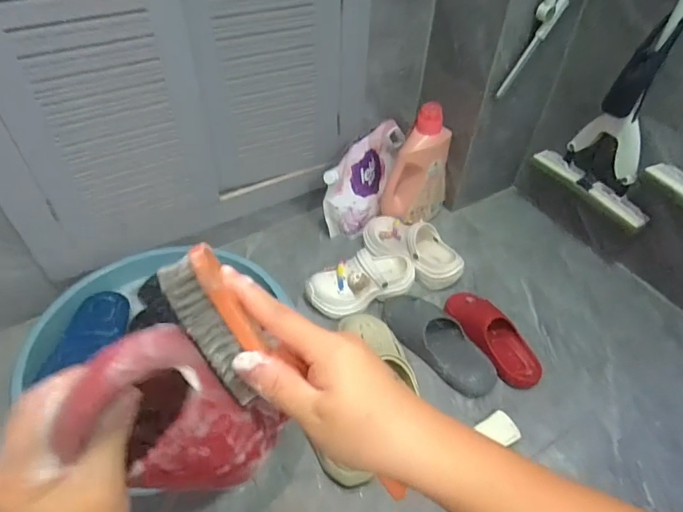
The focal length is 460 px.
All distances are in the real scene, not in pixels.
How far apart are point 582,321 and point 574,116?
49.7cm

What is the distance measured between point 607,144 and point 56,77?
1.143 m

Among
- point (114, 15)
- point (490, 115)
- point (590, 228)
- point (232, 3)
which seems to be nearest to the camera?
point (114, 15)

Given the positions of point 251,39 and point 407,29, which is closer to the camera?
point 251,39

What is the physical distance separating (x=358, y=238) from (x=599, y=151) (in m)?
0.621

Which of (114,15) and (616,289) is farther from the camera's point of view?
(616,289)

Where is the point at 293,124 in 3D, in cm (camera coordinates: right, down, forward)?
(-11.1, -30.8, 107.7)

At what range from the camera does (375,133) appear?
113.2cm

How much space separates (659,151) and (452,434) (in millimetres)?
1029

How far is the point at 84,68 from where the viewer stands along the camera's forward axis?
768mm

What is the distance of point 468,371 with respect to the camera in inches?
36.38

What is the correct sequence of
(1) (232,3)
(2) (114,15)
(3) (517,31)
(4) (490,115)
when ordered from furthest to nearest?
(4) (490,115), (3) (517,31), (1) (232,3), (2) (114,15)

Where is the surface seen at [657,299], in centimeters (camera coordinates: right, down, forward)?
(77.9, 10.8, 113.3)

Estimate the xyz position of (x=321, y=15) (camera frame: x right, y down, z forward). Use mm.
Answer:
(-41, -492, 944)

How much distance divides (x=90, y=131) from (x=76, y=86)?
0.260ft

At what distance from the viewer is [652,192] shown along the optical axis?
104.0cm

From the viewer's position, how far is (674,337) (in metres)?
1.073

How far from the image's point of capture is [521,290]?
44.63 inches

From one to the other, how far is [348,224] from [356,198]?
7.3 cm

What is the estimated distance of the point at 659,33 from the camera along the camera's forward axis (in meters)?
0.903

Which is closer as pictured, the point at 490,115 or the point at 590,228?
the point at 490,115

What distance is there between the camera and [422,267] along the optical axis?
109.7 centimetres

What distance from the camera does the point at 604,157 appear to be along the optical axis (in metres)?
1.103
